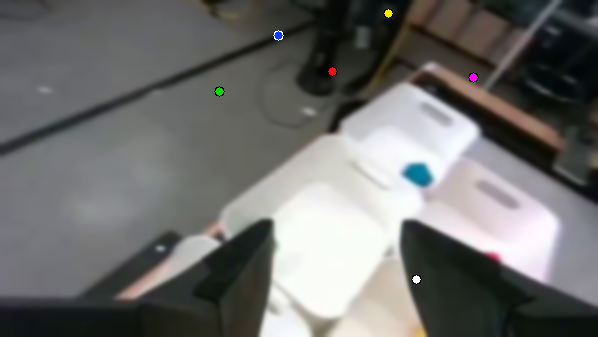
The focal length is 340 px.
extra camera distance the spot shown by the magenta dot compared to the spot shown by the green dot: 3 ft.
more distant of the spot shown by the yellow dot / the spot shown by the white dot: The spot shown by the yellow dot.
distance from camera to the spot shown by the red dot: 7 ft.
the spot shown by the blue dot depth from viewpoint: 8 ft.
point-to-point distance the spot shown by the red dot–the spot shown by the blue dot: 2 ft.
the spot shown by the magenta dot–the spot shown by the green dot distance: 7 ft.
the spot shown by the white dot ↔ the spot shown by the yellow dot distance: 8 ft.
